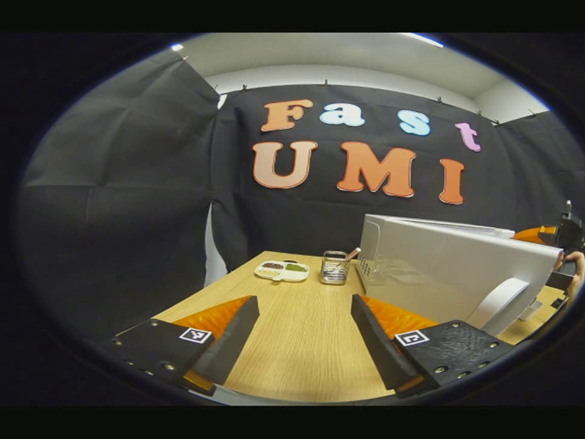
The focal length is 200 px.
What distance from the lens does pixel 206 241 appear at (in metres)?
1.112

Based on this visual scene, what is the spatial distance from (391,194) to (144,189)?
110.0cm

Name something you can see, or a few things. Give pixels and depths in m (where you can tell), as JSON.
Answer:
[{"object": "open microwave door", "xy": [460, 271]}, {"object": "table", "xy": [301, 353], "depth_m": 0.229}]

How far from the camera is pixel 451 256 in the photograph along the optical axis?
189mm

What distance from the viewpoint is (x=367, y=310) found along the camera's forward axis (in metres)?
0.119

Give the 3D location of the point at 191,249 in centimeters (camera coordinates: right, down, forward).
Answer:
(-56.3, 18.3, 97.2)

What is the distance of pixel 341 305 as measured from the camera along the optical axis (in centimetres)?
41.0

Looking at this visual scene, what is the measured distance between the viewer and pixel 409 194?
2.577 feet

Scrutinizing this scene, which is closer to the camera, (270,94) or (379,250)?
(379,250)

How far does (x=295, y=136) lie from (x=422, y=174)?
2.242ft

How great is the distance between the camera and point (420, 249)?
0.859 ft

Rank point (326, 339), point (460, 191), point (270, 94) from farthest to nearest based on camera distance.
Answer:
1. point (270, 94)
2. point (460, 191)
3. point (326, 339)

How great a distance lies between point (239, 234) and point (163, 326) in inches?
42.02

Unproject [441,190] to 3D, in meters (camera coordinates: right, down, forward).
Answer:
(0.729, -0.167, 0.746)

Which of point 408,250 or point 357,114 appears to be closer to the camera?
point 408,250

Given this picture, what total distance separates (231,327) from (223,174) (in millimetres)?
1109

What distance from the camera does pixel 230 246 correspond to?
3.641 feet

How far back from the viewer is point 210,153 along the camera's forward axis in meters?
1.087
